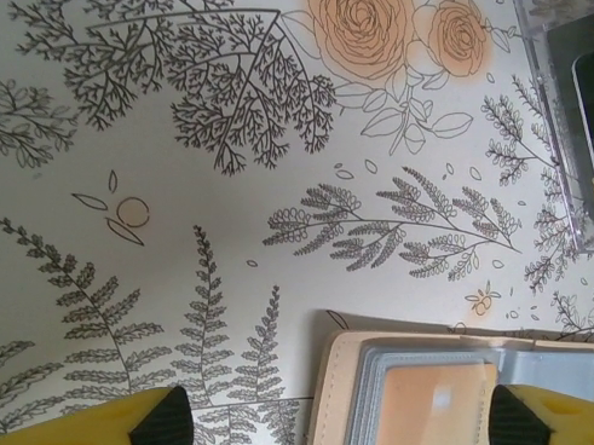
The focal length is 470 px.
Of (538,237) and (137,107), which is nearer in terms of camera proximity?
(137,107)

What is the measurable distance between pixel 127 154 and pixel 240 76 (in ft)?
0.12

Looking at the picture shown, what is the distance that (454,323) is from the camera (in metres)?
0.17

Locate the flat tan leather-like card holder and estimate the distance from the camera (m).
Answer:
(424, 348), 0.150 m

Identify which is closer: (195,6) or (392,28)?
(195,6)

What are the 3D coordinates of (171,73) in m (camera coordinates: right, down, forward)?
(-0.031, -0.037, 0.120)

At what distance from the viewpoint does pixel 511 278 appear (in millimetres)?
182

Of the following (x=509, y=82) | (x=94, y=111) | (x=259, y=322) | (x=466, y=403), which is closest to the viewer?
(x=94, y=111)

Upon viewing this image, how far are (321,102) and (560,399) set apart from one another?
9.9 cm

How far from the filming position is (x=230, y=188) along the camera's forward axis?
0.419 ft

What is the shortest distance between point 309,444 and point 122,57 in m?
0.12

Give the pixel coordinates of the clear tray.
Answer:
(541, 59)

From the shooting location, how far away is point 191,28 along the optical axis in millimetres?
122

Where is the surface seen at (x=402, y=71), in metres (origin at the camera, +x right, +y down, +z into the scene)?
(0.035, -0.049, 0.153)

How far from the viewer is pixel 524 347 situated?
0.18 meters

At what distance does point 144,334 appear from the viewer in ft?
0.39

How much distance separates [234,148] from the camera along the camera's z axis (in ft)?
0.42

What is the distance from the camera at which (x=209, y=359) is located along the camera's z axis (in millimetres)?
126

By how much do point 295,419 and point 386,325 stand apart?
4.1 centimetres
